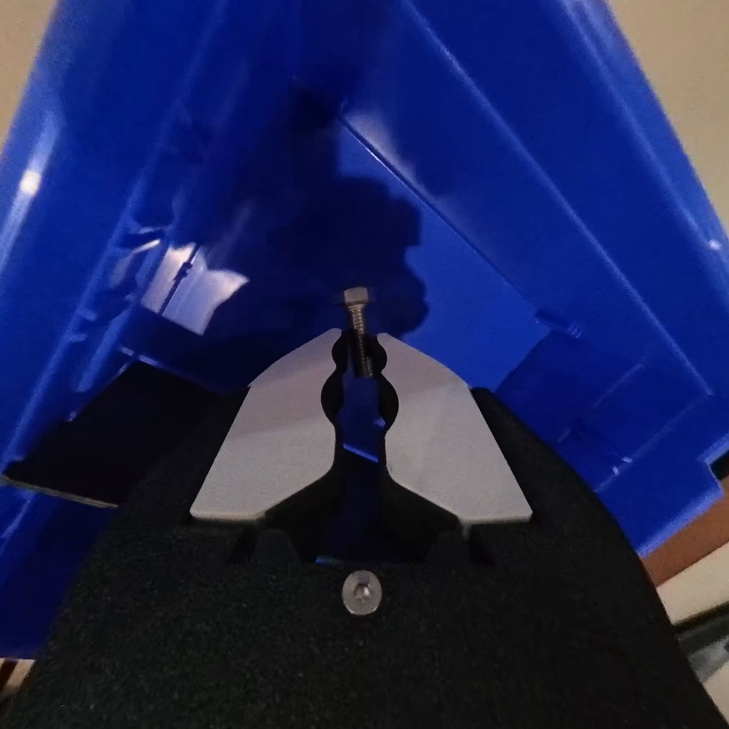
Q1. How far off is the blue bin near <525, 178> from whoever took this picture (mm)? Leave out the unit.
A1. 92

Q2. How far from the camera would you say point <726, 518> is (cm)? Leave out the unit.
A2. 25.2

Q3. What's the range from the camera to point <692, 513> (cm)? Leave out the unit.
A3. 13.0

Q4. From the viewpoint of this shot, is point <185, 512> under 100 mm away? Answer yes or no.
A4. yes

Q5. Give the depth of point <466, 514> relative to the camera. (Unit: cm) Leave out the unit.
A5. 6.3

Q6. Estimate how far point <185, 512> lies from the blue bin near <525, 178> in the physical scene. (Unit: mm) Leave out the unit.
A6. 115

